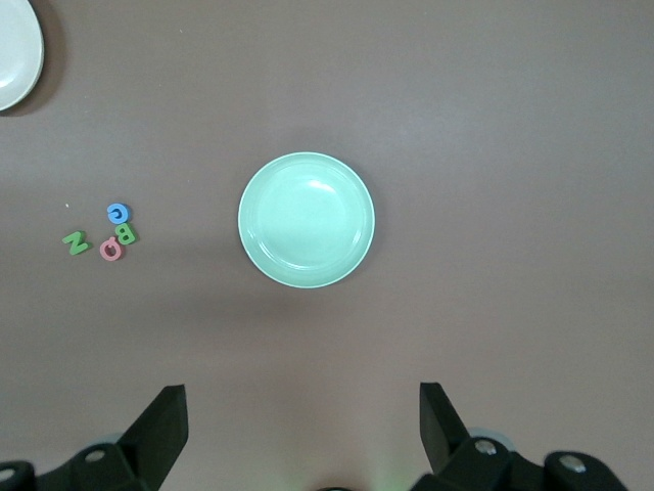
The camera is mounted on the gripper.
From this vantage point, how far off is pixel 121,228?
Estimated at 23.7 in.
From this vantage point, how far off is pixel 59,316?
Estimated at 25.0 in.
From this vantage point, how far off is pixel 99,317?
Estimated at 24.9 in.
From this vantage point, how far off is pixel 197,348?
Estimated at 25.1 in.
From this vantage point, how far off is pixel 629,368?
Estimated at 24.6 in.
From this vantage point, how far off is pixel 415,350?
Estimated at 24.7 in.
